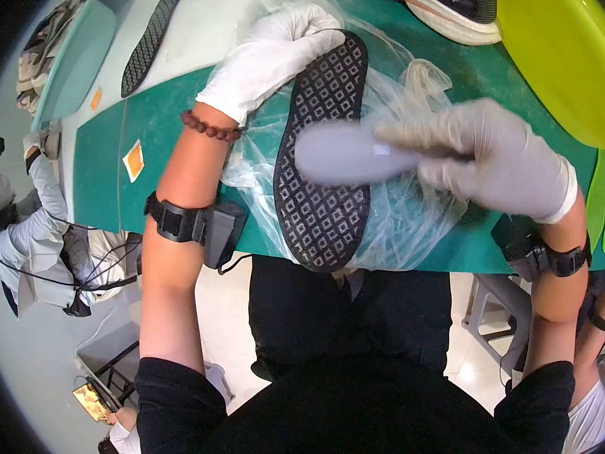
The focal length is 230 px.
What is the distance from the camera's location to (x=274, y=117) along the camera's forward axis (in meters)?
0.214

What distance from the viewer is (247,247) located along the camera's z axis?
24.9cm

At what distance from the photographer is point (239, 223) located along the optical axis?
24.5 centimetres

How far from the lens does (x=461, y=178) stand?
0.430 feet

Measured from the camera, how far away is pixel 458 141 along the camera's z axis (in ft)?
0.380

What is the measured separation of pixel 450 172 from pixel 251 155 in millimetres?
185

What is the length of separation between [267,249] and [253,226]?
0.093 feet

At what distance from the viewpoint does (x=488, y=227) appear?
0.607 feet

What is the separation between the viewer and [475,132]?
0.102 m

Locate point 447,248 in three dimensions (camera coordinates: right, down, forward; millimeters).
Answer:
(145, 23, 200)

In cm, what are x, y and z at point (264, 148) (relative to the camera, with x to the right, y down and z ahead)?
(-3.9, -7.9, 22.3)

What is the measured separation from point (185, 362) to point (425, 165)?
0.284 m

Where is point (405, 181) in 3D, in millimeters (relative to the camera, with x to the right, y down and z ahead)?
(95, -43, 197)

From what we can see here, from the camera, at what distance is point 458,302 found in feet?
2.860

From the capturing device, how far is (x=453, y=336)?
91.2cm

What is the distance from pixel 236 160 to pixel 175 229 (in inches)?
3.74
